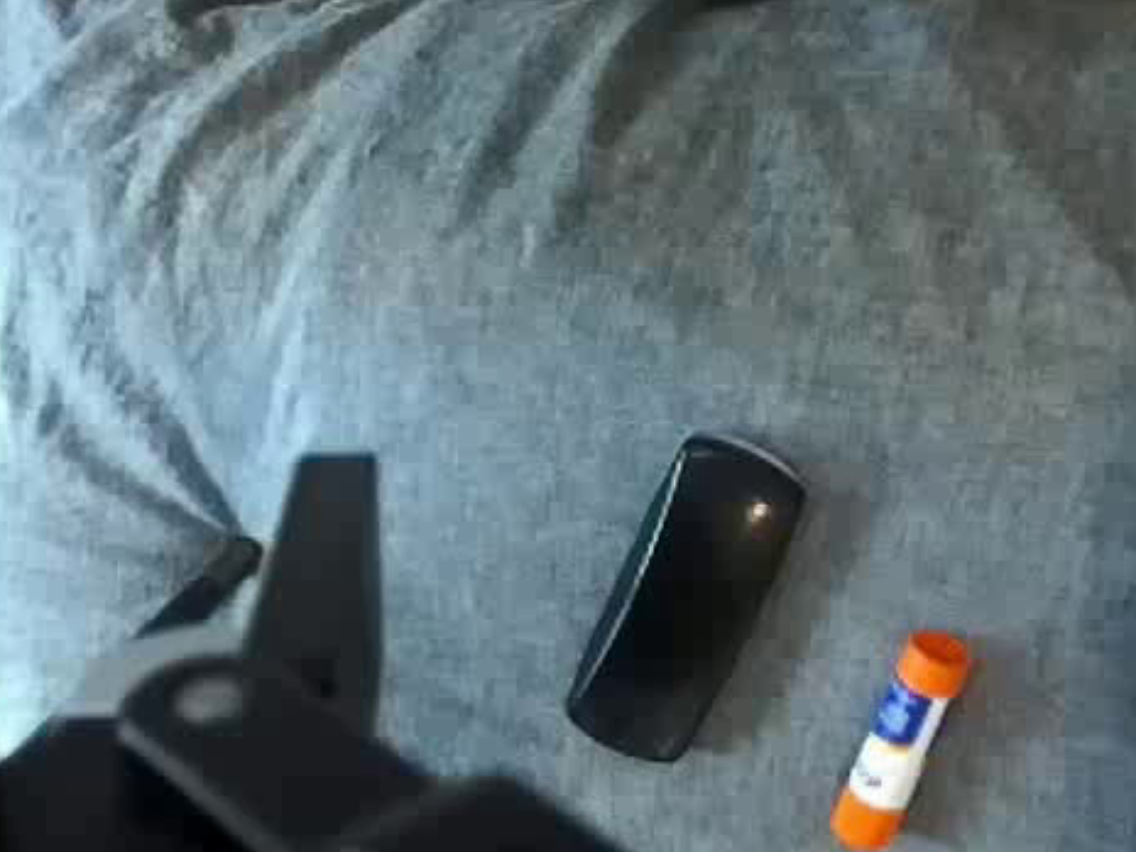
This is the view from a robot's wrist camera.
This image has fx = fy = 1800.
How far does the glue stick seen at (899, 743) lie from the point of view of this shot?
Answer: 78.0 cm
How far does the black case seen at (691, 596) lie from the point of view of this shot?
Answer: 80.3 cm
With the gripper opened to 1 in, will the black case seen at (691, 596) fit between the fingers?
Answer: no
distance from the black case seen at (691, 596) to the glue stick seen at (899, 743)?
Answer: 10.9 cm
